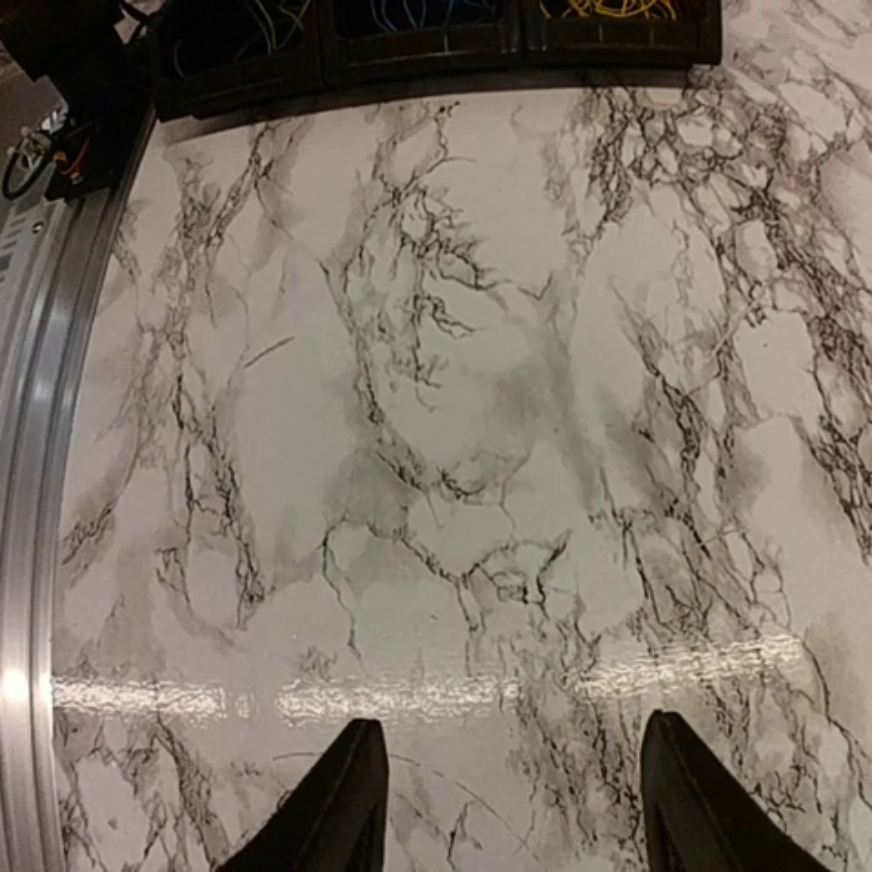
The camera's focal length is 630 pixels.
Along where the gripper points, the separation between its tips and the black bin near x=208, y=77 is 13 inches.
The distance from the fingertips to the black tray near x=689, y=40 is 15 inches.
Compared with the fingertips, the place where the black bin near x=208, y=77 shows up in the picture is higher.
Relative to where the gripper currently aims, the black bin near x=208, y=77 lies 8 inches to the left and 6 inches up.
